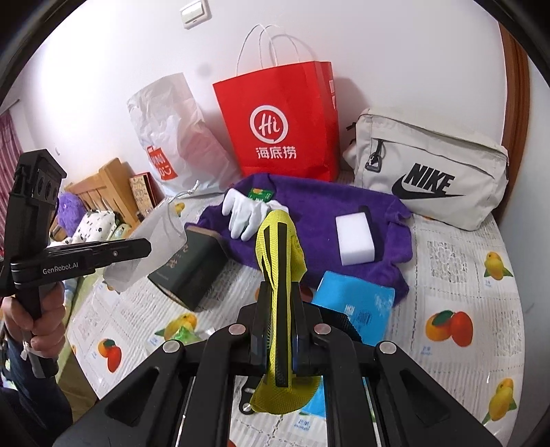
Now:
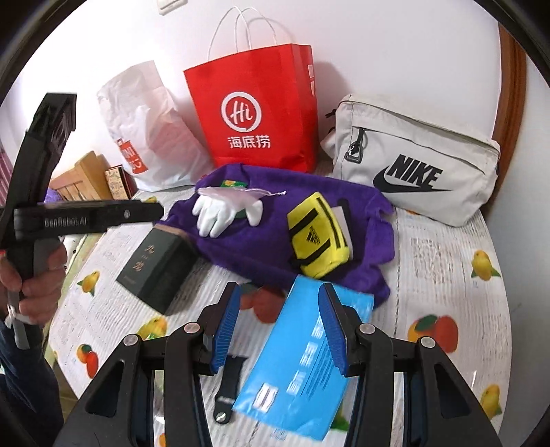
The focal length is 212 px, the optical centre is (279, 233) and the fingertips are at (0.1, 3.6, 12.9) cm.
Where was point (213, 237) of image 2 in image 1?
[244, 239]
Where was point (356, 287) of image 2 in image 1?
[379, 282]
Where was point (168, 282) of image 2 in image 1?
[199, 280]
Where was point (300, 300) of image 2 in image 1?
[328, 296]
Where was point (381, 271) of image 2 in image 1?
[400, 270]
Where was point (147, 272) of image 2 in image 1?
[179, 270]
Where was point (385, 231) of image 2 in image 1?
[403, 233]
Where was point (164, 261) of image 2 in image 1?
[197, 260]
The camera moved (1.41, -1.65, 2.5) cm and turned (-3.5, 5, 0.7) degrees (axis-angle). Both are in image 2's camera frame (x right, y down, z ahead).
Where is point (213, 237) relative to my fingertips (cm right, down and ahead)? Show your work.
Match in image 1: (244, 239)
Lens distortion: too large to triangulate
Estimated depth: about 33.8 cm
Right of the camera: about -10.9 cm
Down from the camera: about 0.5 cm
Offset = (right, down, depth) - fingertips = (-10.9, 0.5, 33.8) - (0.1, 3.6, 12.9) = (-11.0, -3.1, 20.9) cm
Would the fingertips close on that exact spot? no
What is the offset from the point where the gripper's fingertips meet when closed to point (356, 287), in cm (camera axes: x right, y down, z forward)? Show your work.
Match in image 1: (379, 282)
Lens distortion: too large to triangulate
Estimated depth: about 22.5 cm
Right of the camera: about 8.7 cm
Down from the camera: about 6.1 cm
Offset = (right, down, depth) - fingertips = (8.7, 6.1, 22.5) - (0.1, 3.6, 12.9) = (8.6, 2.5, 9.6) cm
Would the fingertips close on that exact spot? no
